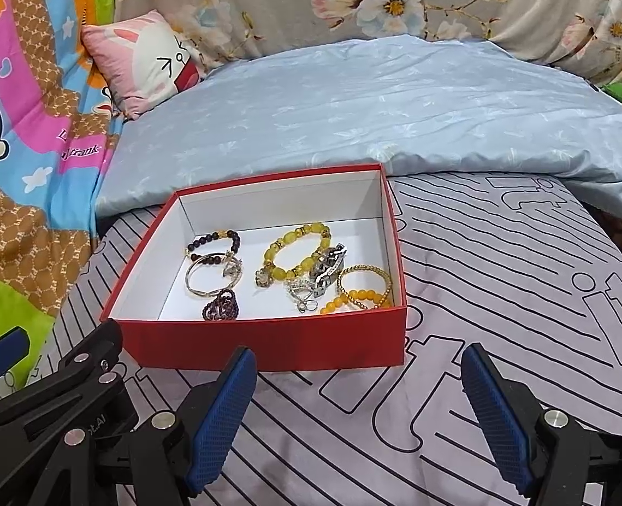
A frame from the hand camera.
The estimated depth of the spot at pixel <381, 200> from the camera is 0.338 m.
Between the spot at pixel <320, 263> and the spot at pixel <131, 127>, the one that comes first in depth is the spot at pixel <320, 263>.
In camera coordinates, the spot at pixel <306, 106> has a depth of 0.591 m.
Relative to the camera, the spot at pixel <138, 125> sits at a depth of 0.738 m.
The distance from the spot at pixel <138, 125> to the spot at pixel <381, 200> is 0.705 m.
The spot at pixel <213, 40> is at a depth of 0.979 m.
